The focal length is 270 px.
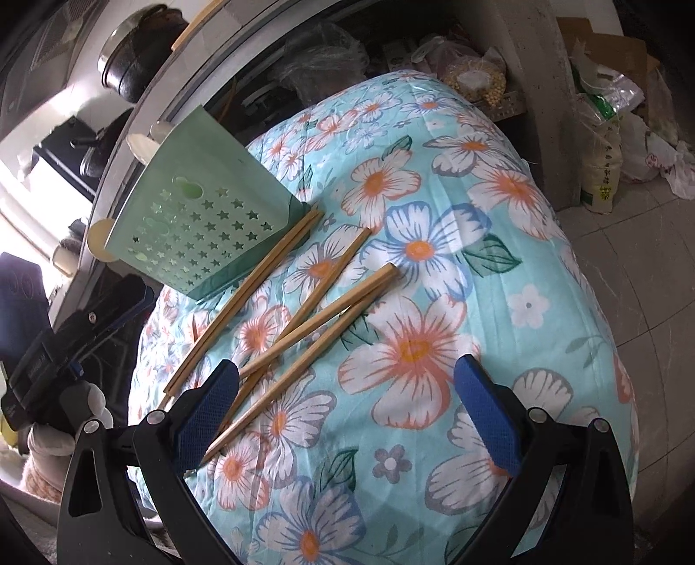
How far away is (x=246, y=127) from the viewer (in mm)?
753

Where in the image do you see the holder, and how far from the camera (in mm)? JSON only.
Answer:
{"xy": [196, 226], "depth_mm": 198}

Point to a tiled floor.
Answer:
[630,270]

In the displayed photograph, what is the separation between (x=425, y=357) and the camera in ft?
0.37

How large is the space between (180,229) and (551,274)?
26.1cm

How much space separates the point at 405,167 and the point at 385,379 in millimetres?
139

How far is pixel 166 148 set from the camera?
0.432 ft

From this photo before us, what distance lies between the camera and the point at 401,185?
0.546 ft

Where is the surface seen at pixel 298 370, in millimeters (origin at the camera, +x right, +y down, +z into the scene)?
(-27, 48, 149)

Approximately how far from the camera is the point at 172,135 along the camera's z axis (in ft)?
0.41

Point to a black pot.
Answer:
[130,57]

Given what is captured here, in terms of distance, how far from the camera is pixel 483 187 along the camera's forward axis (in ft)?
0.44

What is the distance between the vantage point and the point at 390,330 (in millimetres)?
130

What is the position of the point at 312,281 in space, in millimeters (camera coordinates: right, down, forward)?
(-22, -4, 182)

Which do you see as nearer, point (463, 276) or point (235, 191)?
point (463, 276)

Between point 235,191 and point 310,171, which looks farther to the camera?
point 310,171

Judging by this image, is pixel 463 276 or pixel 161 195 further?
pixel 161 195

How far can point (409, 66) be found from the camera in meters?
0.46

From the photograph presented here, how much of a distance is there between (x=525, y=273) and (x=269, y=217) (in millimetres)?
181
